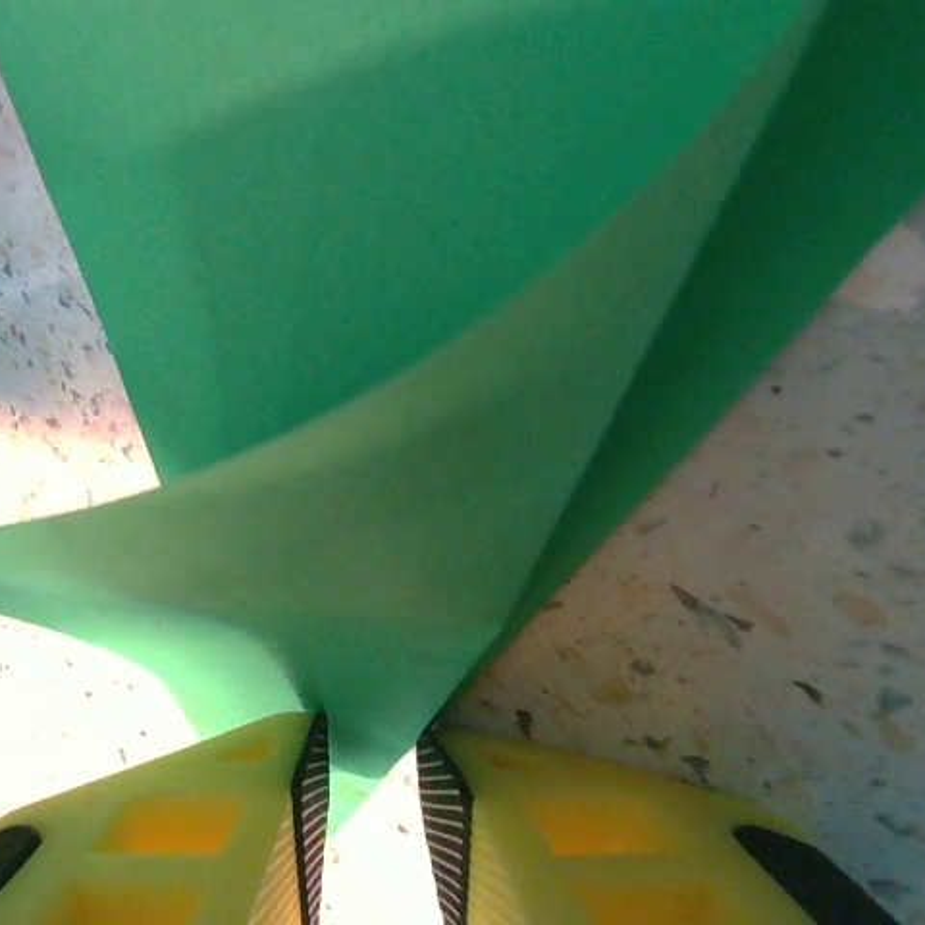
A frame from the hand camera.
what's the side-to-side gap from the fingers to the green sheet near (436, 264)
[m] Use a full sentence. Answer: Measured sideways from the fingers, the position of the green sheet is 0.004 meters to the right.
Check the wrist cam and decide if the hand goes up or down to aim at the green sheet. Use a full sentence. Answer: Seen from the hand camera, aiming at the green sheet calls for a shift up.
